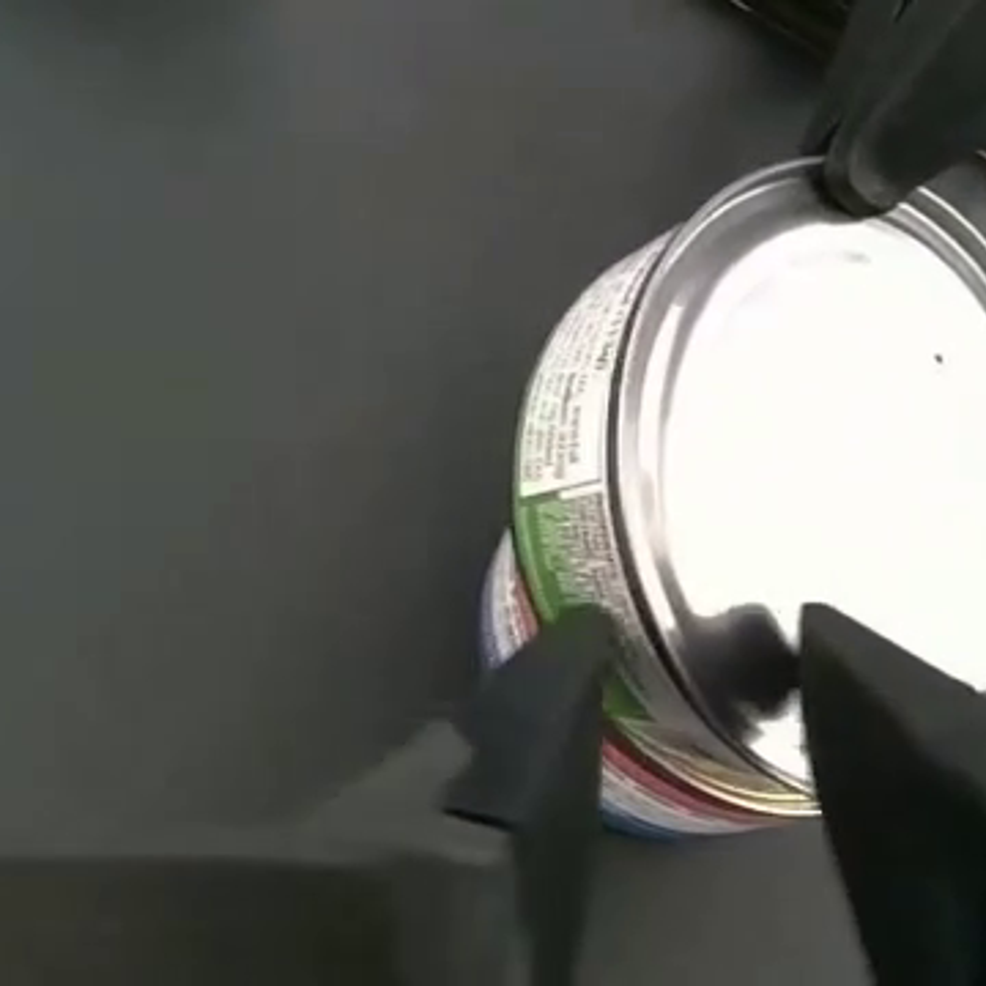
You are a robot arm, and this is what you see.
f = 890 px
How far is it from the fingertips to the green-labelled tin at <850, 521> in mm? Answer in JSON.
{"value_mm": 30}
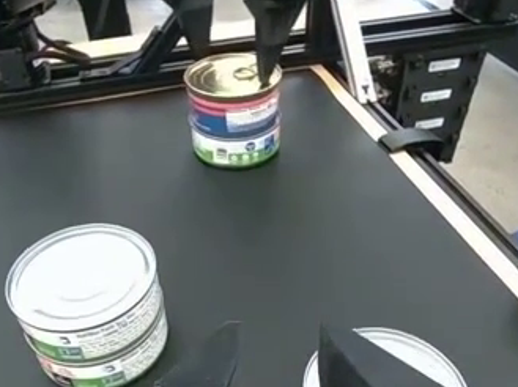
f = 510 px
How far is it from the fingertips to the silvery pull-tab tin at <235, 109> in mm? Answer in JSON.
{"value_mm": 357}
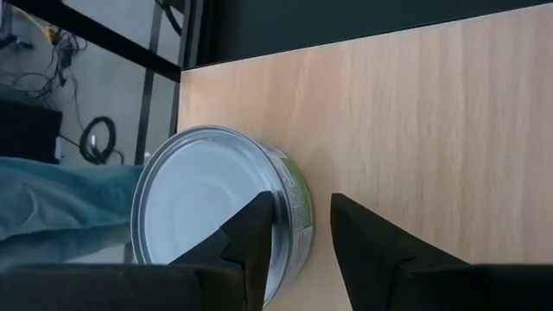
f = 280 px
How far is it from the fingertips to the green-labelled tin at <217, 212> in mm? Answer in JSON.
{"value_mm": 37}
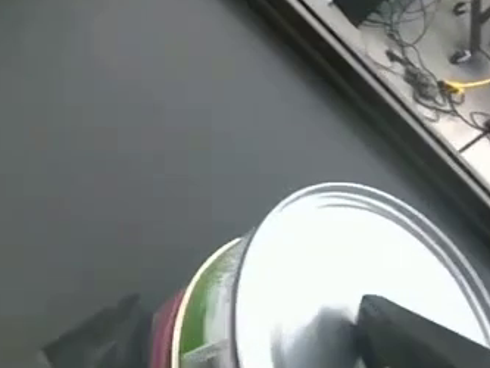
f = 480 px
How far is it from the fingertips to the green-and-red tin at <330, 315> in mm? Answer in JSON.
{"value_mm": 16}
